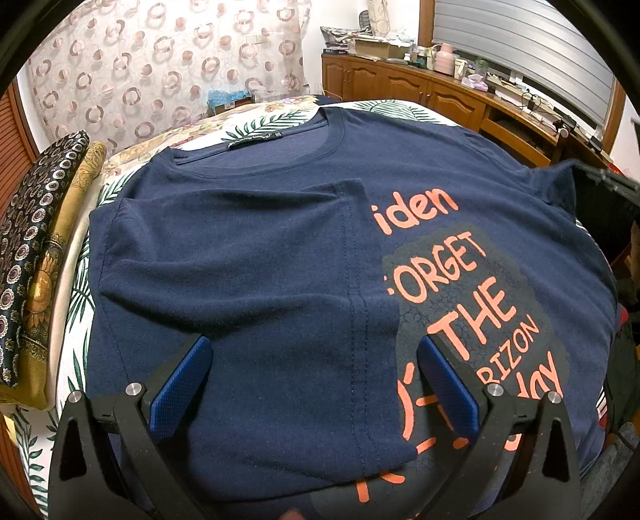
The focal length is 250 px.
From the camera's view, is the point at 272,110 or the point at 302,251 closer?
the point at 302,251

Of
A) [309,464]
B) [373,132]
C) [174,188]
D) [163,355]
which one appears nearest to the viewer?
[309,464]

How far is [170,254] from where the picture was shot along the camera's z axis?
13.0 cm

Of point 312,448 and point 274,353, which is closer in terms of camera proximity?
point 312,448

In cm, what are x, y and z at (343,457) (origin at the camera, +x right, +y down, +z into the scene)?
(1.0, 6.6, 6.8)

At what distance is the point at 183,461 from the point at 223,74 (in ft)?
6.617

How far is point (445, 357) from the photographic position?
0.274 feet

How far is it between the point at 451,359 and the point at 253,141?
0.830ft

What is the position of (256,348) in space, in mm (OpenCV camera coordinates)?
(-24, 33, 98)

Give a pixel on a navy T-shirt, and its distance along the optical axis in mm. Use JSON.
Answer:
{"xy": [255, 255], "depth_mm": 127}

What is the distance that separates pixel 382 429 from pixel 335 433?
0.063ft

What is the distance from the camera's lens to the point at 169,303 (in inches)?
4.05

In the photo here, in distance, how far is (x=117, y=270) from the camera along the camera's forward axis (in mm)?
113

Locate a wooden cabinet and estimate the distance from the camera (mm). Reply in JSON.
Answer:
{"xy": [431, 92], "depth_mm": 990}

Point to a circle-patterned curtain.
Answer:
(160,60)

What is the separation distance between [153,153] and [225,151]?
956 mm

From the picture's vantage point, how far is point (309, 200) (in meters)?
0.158

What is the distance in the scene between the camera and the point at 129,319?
0.340ft

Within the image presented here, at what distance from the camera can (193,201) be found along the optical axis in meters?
0.153

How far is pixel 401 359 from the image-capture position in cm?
10.3

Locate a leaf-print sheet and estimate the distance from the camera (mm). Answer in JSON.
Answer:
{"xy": [255, 122], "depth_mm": 266}
